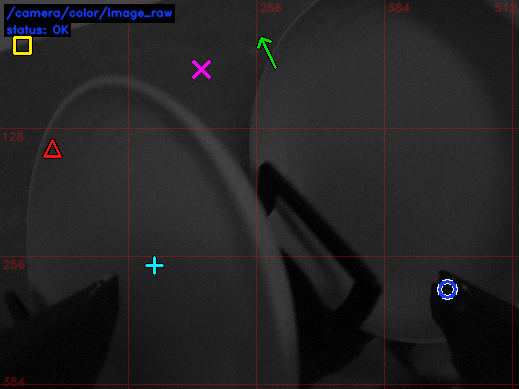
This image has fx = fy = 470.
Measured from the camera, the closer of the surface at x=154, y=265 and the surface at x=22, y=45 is the surface at x=154, y=265.
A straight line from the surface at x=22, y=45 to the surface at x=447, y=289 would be 51.9 cm long.
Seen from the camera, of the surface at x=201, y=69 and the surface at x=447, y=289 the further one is the surface at x=201, y=69.
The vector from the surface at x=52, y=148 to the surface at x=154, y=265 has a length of 9.0 cm.
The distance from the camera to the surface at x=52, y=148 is 25.7 cm.
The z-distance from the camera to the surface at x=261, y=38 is 52.0 cm.
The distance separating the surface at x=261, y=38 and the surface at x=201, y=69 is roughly 8.3 cm.
